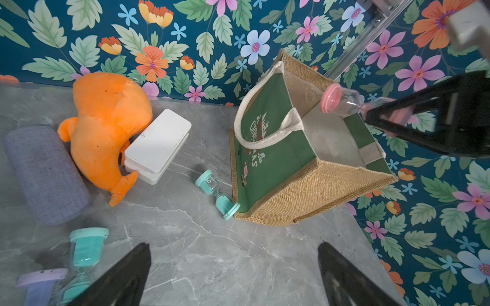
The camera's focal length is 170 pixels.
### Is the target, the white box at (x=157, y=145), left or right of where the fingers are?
left

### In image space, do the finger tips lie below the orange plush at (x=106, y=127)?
yes

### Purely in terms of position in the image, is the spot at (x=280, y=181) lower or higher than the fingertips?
higher

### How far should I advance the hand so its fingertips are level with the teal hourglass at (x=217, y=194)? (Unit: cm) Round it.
23 cm

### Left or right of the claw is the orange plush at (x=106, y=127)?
left

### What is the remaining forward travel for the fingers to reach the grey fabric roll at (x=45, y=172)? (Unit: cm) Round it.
14 cm

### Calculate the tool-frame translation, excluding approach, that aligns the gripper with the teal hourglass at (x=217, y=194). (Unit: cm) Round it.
left: 4 cm, then down: 15 cm

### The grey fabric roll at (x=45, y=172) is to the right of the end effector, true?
no

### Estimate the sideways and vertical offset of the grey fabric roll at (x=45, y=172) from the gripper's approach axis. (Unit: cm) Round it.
left: 27 cm, then down: 4 cm

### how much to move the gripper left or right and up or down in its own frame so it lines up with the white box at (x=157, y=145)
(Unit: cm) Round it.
left: 15 cm, then down: 5 cm

